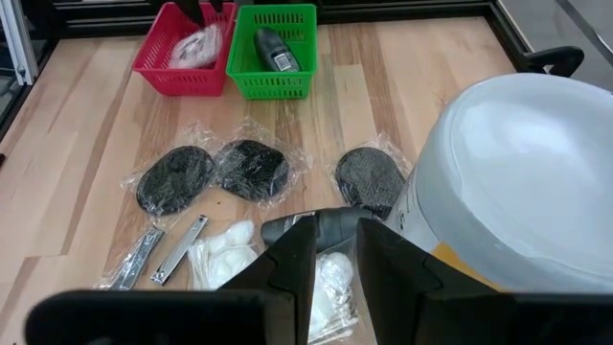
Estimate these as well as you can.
Right or left: which way would the dark round toiletry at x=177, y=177 need to move to be horizontally centred in the frame? right
The gripper stays where it is. In which sideways direction in the picture should the green tray at x=290, y=19 be moved to line up with it? right
Tell me if the dark round toiletry is up or down from the green tray at x=290, y=19 in this photo. down
Say the robot moves its gripper 94 cm forward in the direction it's pointing. Would the fingertips end up short of where they'd be level with the green tray at x=290, y=19? No.
